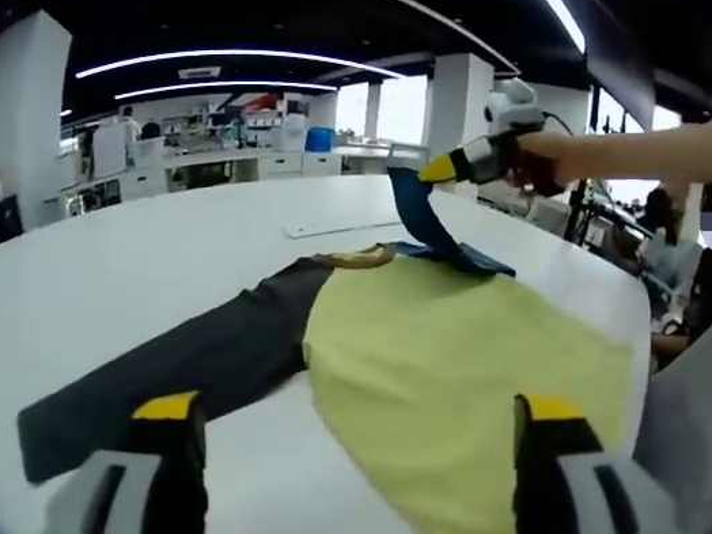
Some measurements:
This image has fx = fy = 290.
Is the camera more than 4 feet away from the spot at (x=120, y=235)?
no
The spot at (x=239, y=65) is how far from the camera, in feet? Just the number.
15.8
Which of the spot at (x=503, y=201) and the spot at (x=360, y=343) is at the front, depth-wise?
spot at (x=360, y=343)
